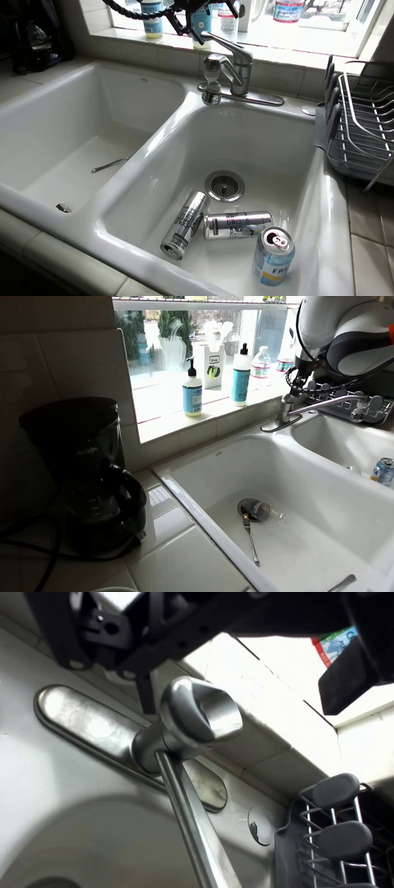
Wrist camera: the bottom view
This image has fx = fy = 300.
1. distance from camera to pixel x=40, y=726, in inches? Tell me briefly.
Roughly 9 in.
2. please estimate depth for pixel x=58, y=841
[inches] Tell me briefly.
Estimated at 8 in.
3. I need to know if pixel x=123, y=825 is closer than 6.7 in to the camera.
no
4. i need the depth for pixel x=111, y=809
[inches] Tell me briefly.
9 in.
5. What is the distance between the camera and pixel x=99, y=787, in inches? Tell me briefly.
Roughly 9 in from the viewpoint.
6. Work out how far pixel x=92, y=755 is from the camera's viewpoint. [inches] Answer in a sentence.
That's 10 in.
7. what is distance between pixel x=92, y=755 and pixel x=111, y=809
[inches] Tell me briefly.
About 2 in.
